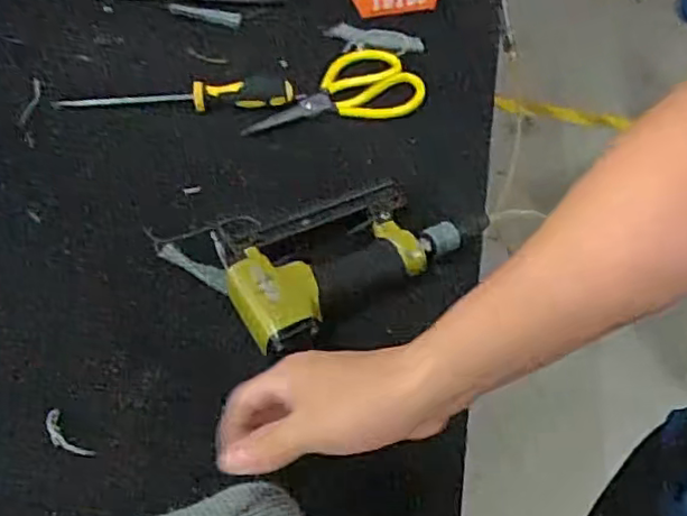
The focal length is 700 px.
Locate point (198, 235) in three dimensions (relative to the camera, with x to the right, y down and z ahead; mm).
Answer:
(-133, -21, 647)

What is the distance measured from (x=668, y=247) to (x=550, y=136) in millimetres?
1575

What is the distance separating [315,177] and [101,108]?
0.771 feet

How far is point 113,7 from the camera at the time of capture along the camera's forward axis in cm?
84.8

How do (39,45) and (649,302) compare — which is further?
(39,45)

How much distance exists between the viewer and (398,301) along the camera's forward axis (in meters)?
0.633

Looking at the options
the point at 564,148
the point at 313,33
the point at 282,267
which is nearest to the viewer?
the point at 282,267

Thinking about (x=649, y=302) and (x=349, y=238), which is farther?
(x=349, y=238)

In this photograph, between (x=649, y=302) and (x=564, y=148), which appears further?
(x=564, y=148)

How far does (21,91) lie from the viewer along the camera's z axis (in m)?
0.724

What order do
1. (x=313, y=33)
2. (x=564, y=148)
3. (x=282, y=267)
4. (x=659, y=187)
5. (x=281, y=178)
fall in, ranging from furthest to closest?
(x=564, y=148)
(x=313, y=33)
(x=281, y=178)
(x=282, y=267)
(x=659, y=187)

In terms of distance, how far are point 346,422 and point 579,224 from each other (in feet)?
0.554

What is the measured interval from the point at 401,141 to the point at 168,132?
0.250m

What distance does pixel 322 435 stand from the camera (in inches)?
15.92

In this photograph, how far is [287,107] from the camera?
751mm

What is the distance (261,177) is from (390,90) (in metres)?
0.180

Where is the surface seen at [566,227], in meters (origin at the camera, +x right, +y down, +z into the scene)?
(0.120, -0.017, 0.377)

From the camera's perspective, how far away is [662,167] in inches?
14.13

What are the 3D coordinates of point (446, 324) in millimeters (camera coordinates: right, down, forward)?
(59, 38, 399)

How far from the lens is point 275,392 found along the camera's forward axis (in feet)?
1.420

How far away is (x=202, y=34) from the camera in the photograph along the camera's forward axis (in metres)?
0.832

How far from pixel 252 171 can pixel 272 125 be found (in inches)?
2.12

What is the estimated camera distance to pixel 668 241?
1.198 ft
